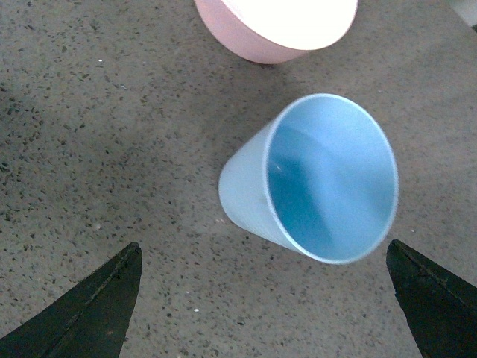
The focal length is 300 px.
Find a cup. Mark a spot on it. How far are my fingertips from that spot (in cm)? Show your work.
Where the fingertips would meet: at (262, 249), depth: about 10.0 cm
Cup: at (242, 24), depth: about 16.7 cm
Ahead = object depth - fingertip depth = 16.7 - 10.0 = 6.7 cm
Right of the fingertips: about -0.6 cm
Down from the fingertips: about -11.2 cm
Straight-line distance = sqrt(ahead^2 + right^2 + down^2) = sqrt(6.7^2 + (-0.6)^2 + (-11.2)^2) = 13.1 cm
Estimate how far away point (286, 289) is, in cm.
20.5
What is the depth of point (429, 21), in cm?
31.7
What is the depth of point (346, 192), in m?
0.166
